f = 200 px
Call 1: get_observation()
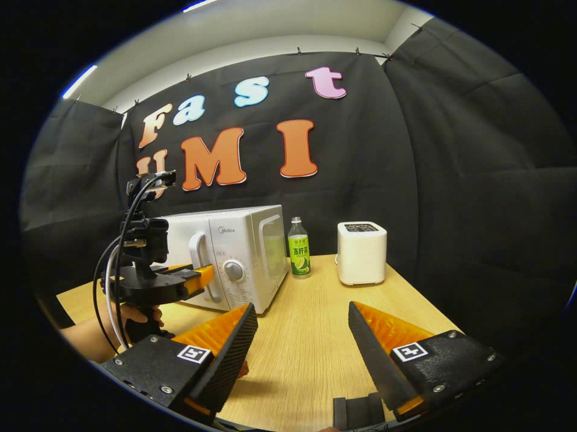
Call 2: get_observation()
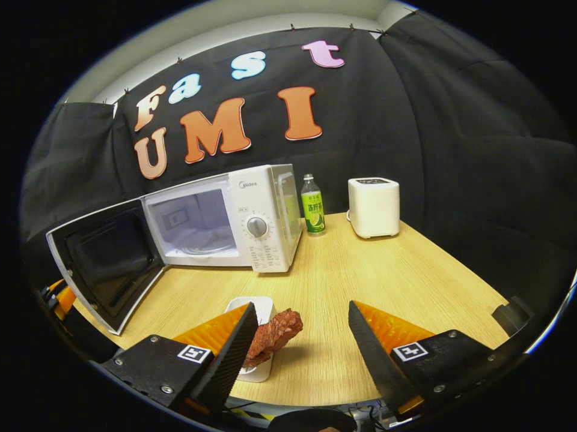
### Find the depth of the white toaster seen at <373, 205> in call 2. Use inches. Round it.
18 inches

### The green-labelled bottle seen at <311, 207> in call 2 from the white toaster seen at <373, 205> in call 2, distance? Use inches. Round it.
7 inches

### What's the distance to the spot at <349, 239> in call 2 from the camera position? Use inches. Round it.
21 inches

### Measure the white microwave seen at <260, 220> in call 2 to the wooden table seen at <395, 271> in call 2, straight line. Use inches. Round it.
12 inches

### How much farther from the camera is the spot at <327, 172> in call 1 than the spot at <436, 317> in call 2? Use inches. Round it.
23 inches

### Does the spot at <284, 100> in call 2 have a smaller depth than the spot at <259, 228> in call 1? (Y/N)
N

